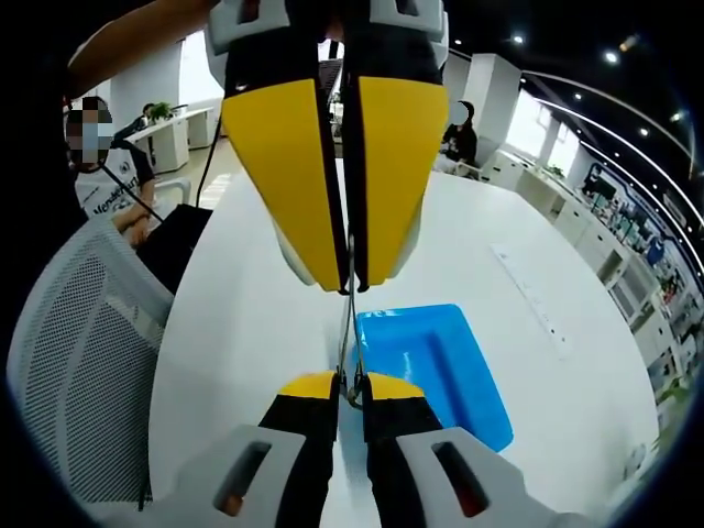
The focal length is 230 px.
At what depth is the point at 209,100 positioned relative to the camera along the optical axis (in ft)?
9.294

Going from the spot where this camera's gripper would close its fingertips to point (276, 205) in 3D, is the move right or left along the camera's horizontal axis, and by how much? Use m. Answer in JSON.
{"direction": "left", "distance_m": 0.020}

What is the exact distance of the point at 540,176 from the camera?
204.8 cm

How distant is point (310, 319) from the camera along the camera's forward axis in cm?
26.3

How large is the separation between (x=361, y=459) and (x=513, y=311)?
1.052 feet

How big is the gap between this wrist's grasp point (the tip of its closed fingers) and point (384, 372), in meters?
0.114

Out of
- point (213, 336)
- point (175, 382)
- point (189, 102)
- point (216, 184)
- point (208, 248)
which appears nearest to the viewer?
point (175, 382)

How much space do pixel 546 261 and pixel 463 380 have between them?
493 millimetres

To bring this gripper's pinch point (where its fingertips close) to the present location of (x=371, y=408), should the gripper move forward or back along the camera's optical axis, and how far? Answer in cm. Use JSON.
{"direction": "back", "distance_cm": 5.3}

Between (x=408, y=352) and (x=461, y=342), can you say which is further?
(x=408, y=352)

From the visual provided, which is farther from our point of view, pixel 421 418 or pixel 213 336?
pixel 213 336

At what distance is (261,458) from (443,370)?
23.4cm

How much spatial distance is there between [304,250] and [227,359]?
22.4 cm

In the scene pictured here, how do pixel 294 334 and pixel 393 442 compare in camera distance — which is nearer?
pixel 393 442

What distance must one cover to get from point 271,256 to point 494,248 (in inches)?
17.88

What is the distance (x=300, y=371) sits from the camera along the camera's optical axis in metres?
0.216

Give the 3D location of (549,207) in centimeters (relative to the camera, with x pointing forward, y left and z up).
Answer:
(219.1, -259.7, 82.1)

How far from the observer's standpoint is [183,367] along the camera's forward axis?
0.184m

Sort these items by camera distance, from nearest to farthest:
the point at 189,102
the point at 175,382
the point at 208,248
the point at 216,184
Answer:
the point at 175,382, the point at 208,248, the point at 216,184, the point at 189,102

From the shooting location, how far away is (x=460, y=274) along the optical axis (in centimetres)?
36.6

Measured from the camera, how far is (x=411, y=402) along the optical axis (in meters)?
0.076

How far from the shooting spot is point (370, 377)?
95 millimetres

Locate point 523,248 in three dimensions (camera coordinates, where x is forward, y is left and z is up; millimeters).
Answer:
(485, -438, 55)

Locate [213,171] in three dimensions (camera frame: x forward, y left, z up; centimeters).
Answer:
(233.4, 173.6, 122.2)

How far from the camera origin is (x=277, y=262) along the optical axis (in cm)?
32.3

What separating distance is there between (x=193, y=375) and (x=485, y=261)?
502 millimetres

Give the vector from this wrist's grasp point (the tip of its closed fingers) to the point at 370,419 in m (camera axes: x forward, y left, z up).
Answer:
(-0.058, -0.002, 0.011)
